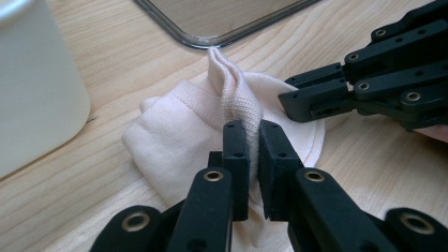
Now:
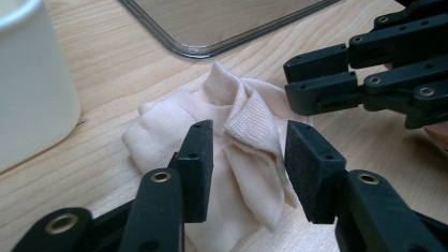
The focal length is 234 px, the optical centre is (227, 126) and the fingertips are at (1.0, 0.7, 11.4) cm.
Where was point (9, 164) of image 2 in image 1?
[23, 162]
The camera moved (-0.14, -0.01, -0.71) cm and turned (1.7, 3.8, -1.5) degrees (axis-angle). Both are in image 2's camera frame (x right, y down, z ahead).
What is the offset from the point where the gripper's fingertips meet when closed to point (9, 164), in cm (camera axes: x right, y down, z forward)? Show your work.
Same point in image 1: (23, 162)
Lens distortion: small
Corrected for the turn = (23, 162) rotated by (-1.7, -3.8, 1.5) degrees = (-8, 166)
Disparity in x = -8 - 9 = -17 px
Pixels from centre = -8 - 227 = -235 px
Depth = (focal length × move right - pixels from centre × move ahead) / disparity = (234 × (-0.14) - (-235) × (-0.71)) / (-17) = (-32.76 - 166.85) / (-17) = -199.61 / (-17) = 11.7 cm
Right of the camera = (x - centre x) × depth / focal length = (9 - 227) × 11.7 / 234 = -10.9 cm
Down from the camera = (y - centre y) × depth / focal length = (164 - 126) × 11.7 / 234 = 1.9 cm
From the fingertips = (right, down, depth) - fingertips = (-10.9, 1.9, 11.7) - (1.0, 0.7, 11.4) = (-11.9, 1.2, 0.3) cm
Between the fingers? no
